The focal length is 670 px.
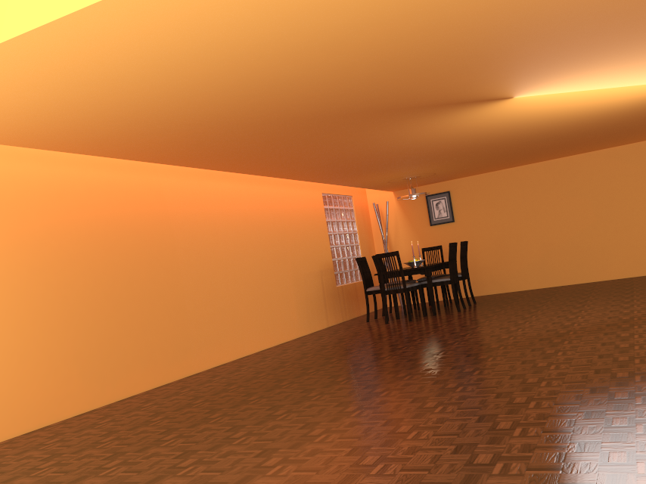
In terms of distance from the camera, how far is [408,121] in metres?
5.03

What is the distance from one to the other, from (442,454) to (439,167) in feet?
19.7

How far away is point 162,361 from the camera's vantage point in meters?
5.39

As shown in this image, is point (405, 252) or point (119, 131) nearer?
point (119, 131)

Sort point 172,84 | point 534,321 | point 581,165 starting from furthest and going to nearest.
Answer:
point 581,165, point 534,321, point 172,84

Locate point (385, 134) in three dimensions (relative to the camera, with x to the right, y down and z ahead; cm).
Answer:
(50, -86, 543)

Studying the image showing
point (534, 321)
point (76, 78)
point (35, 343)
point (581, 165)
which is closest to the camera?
point (76, 78)

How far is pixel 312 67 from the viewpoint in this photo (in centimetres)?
332

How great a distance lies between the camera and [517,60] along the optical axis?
12.6 feet

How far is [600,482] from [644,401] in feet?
3.13

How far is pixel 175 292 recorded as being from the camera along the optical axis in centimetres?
570

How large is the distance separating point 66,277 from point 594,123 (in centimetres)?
505

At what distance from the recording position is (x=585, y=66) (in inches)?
167

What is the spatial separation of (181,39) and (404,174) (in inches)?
227

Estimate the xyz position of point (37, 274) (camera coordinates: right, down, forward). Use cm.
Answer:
(-190, 22, 439)

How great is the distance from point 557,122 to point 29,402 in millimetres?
4931

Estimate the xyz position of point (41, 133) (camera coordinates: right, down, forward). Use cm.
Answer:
(-156, -60, 369)

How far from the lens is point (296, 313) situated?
7634mm

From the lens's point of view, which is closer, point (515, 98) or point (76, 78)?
point (76, 78)

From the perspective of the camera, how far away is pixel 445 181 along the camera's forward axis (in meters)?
9.84

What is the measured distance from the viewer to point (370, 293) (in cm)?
821

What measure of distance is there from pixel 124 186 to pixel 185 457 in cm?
295

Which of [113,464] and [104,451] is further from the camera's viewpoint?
[104,451]
